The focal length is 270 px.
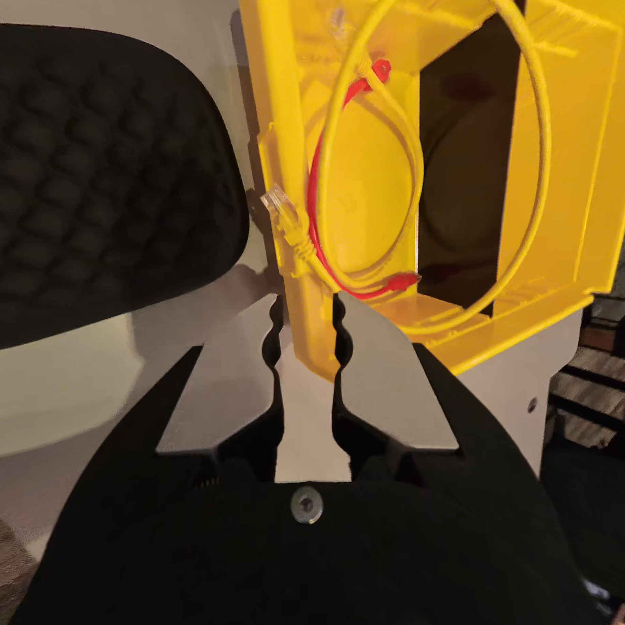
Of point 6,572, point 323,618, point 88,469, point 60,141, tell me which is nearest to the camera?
point 323,618

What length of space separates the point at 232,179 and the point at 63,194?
8.1cm

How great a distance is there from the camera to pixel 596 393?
3077mm

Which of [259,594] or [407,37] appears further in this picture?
[407,37]

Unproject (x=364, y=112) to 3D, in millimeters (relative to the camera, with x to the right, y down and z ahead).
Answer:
(39, -151, 208)

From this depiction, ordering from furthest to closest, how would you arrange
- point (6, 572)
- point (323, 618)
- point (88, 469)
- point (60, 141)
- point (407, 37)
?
1. point (6, 572)
2. point (407, 37)
3. point (60, 141)
4. point (88, 469)
5. point (323, 618)

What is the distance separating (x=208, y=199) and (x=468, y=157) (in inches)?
7.38

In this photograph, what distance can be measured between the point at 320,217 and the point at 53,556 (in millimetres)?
143

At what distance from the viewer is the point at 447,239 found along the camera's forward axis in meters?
0.235

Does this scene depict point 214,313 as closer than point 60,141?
No

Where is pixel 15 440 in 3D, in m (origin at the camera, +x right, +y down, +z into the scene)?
(-0.167, 0.072, 0.153)

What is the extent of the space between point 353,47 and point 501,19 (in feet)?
0.412

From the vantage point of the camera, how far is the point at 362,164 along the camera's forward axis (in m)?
0.217

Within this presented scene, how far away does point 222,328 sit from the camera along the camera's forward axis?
0.103m

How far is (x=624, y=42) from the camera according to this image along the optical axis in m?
0.213

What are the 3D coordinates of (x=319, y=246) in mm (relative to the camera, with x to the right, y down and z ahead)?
(4, -37, 154)

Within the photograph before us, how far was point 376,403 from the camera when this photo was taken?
0.074 meters

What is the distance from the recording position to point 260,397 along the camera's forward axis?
7.6 centimetres

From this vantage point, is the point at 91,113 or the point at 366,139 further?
the point at 366,139

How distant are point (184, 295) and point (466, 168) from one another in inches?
8.78

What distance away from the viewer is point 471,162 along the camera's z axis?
0.667 ft

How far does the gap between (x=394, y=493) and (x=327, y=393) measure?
212 millimetres

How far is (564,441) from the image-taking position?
2.966 feet
